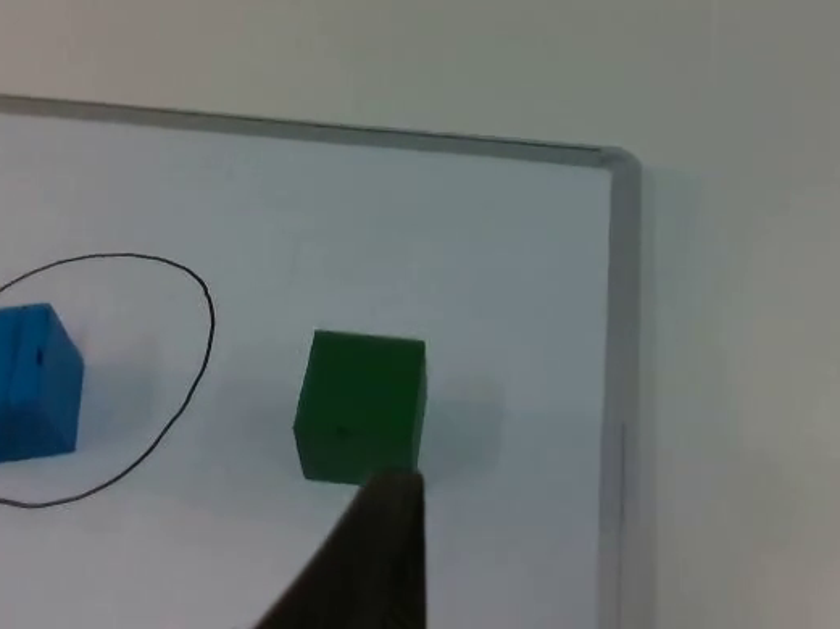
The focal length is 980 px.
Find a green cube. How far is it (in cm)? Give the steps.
Position in the image: (360, 405)
Endpoints: (353, 484), (368, 335)
Size in the image = √((368 - 353)² + (484 - 335)²) = 150 px
Real size ≈ 6.7 cm
Depth = focal length × real size / size in the image = 980 × 6.7 / 150 = 43.8 cm
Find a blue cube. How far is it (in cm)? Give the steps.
Position in the image: (16, 381)
Endpoints: (19, 307), (19, 460)
Size in the image = 460 - 307 = 153 px
Real size ≈ 6.9 cm
Depth = focal length × real size / size in the image = 980 × 6.9 / 153 = 44.2 cm
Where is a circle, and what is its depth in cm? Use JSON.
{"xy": [203, 323], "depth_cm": 49.6}
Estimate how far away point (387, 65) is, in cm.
62.5
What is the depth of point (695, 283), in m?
0.516
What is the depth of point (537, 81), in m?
0.617
